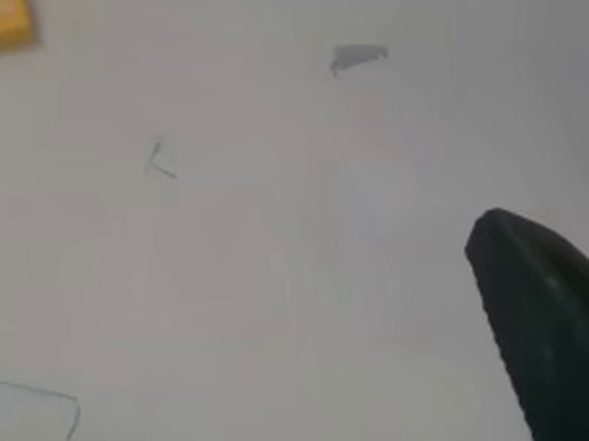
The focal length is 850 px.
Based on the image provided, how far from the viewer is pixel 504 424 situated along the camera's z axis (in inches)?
15.26

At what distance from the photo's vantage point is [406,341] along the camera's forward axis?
0.385 meters

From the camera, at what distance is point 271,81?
0.397 m

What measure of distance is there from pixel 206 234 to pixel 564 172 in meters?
0.168

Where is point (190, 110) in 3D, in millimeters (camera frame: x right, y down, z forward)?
(-48, -50, 384)

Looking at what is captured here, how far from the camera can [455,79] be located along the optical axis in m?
0.421

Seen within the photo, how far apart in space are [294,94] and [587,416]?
1.013 ft

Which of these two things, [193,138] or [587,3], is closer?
[193,138]

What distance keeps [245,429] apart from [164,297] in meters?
0.065

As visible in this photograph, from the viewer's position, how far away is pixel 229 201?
14.91 inches

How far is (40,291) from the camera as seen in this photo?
0.347 m

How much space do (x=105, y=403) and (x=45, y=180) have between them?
101 millimetres

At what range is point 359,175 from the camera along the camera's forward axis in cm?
39.8

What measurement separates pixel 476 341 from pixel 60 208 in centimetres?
19.0

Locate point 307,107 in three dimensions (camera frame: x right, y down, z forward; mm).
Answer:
(4, -51, 399)

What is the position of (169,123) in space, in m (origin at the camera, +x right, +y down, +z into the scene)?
(-0.057, -0.044, 0.380)

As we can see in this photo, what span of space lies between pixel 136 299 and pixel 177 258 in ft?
0.085

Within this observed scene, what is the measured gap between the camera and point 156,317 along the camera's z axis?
1.174 feet

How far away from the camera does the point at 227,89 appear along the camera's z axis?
1.281 feet
